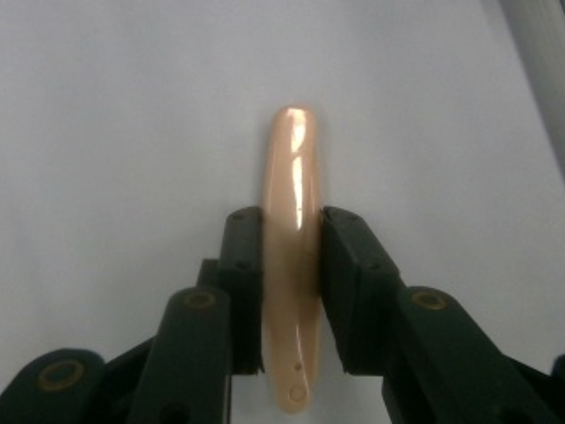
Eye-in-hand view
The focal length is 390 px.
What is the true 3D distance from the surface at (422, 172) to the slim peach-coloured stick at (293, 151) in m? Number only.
0.048
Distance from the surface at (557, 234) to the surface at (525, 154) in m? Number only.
0.025
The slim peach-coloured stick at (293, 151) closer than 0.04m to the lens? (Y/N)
N.
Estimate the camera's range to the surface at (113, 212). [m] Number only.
0.112
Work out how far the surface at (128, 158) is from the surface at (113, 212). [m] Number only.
0.017
